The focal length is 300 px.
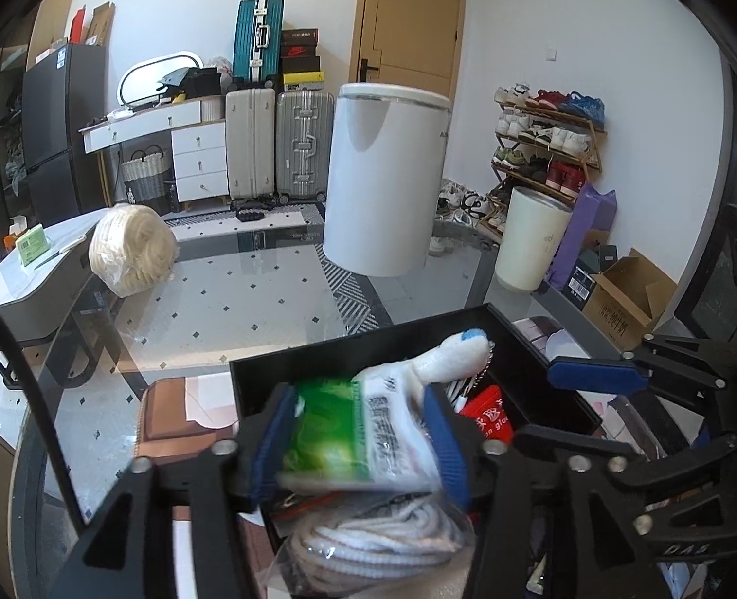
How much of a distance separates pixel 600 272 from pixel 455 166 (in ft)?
5.518

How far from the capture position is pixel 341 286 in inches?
13.47

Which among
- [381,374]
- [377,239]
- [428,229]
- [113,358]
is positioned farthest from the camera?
[428,229]

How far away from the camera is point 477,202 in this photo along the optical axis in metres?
1.899

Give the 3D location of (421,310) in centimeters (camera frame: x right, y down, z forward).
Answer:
(5.7, 1.2, 31.9)

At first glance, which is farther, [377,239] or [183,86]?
[183,86]

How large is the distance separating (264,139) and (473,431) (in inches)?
73.07

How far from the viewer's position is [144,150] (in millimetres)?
1385

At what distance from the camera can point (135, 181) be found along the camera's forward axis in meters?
1.376

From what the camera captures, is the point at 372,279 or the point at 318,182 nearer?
the point at 372,279

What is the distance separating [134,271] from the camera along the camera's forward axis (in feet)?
0.857

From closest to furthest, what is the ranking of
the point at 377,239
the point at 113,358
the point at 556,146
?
the point at 113,358
the point at 377,239
the point at 556,146

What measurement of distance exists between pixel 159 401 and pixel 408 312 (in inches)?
9.92

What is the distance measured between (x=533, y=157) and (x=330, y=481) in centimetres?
190.3

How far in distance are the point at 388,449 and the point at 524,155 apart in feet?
6.322

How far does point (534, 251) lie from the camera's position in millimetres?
324

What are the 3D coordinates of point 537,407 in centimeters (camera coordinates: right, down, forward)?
(11.2, 6.9, 16.5)

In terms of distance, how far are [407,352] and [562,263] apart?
144.7 centimetres

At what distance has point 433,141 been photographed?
0.938 feet

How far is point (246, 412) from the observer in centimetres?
12.8

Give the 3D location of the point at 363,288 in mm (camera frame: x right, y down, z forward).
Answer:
(-6, -12, 344)

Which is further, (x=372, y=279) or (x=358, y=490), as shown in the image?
(x=372, y=279)

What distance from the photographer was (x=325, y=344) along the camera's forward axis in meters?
0.156
